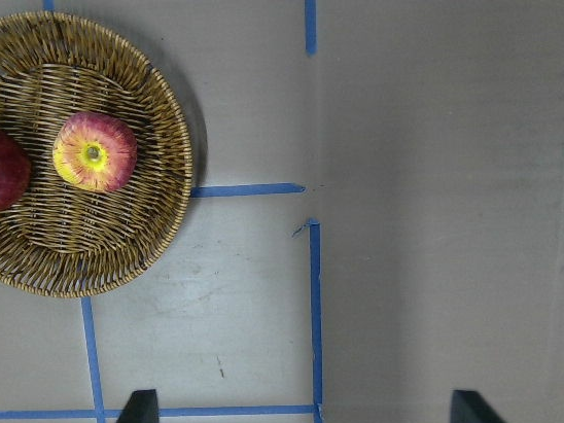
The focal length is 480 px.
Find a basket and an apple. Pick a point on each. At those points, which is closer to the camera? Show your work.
Basket: at (27, 71), depth ≈ 44.5 cm
Apple: at (95, 146), depth ≈ 40.1 cm
Compare the depths: 40.1 < 44.5
Closer: apple
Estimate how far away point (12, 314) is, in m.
0.514
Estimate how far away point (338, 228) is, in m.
0.480
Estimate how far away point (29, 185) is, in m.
0.473
